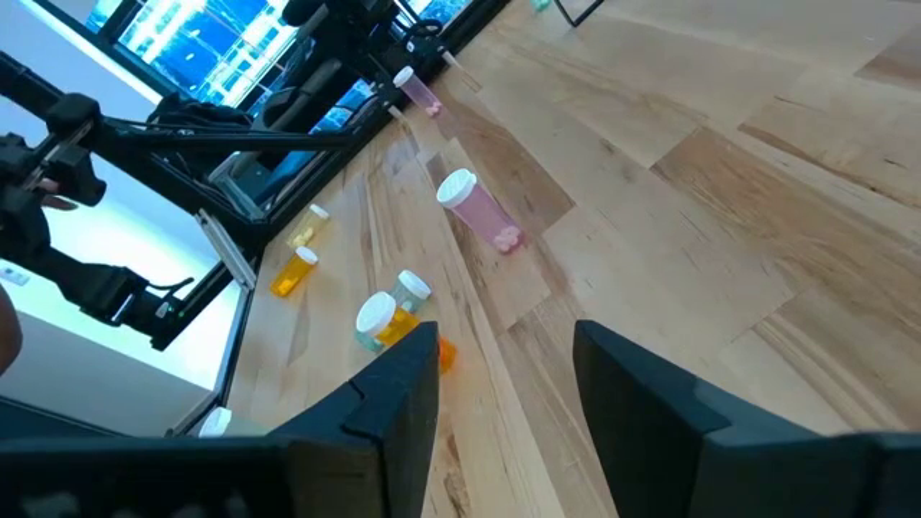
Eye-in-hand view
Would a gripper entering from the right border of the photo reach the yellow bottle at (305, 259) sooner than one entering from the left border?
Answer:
no
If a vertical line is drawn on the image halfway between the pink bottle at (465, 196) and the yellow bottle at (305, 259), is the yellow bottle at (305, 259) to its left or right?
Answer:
left
